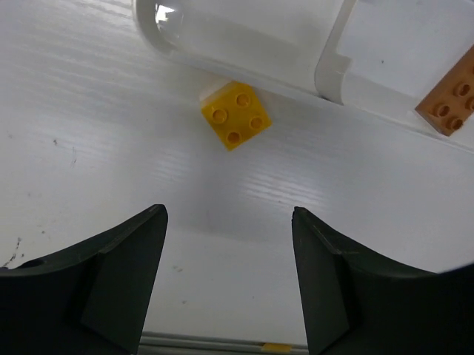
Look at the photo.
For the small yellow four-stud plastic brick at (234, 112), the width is 31 millimeters.
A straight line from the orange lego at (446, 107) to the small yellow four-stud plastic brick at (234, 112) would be 142 millimeters long.
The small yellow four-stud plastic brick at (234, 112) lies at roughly 169 millimeters from the camera.
